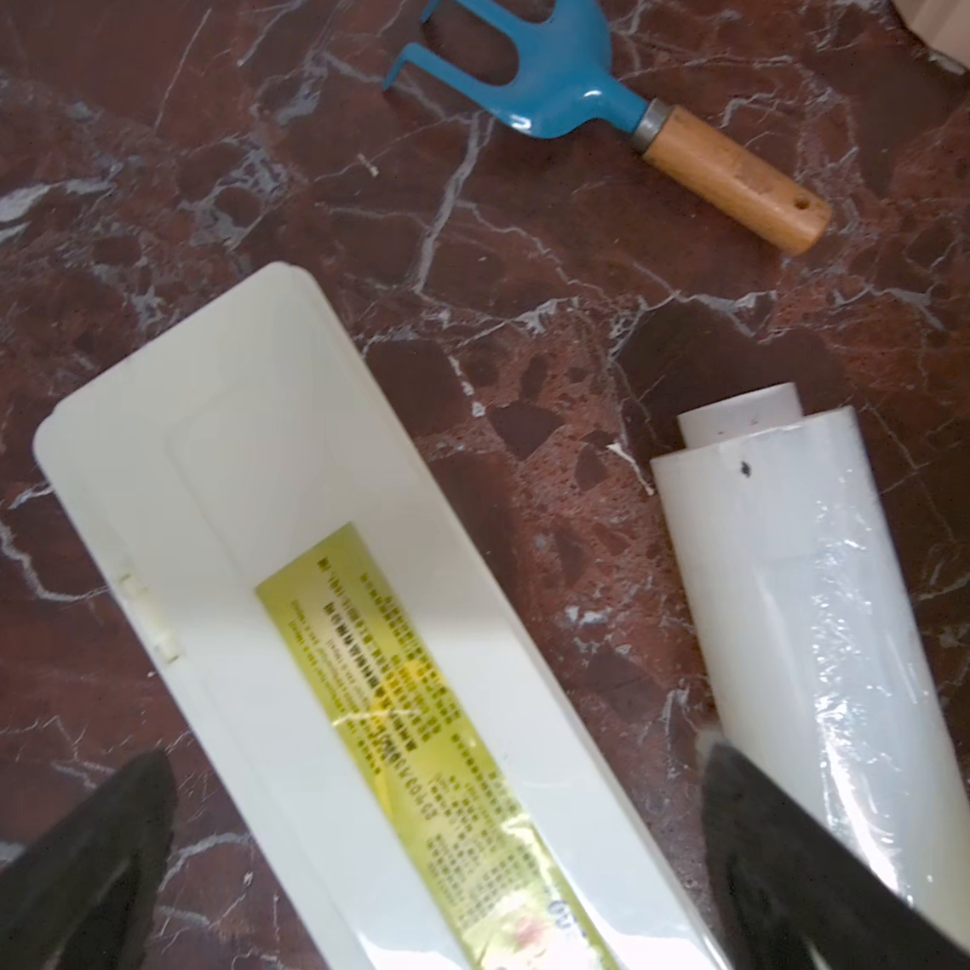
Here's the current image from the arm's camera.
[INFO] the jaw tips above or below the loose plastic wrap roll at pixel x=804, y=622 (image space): below
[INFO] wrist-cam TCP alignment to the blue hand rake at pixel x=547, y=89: right 48 mm, then up 108 mm
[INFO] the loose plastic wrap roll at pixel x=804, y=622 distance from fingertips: 148 mm
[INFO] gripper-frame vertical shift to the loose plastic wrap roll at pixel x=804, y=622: down 39 mm
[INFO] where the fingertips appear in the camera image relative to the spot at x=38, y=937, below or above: above
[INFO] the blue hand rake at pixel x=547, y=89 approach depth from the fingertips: 215 mm
